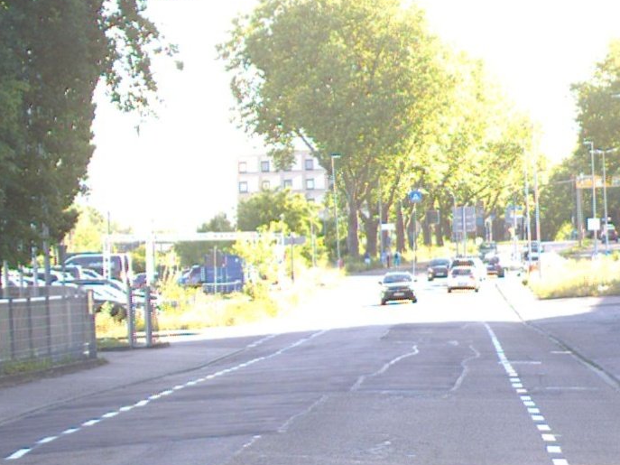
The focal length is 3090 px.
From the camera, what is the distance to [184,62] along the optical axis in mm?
57966

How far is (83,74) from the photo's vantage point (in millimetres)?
56671

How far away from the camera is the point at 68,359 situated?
2353 inches

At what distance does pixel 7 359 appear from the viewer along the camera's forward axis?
179ft

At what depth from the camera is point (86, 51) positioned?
53856 mm
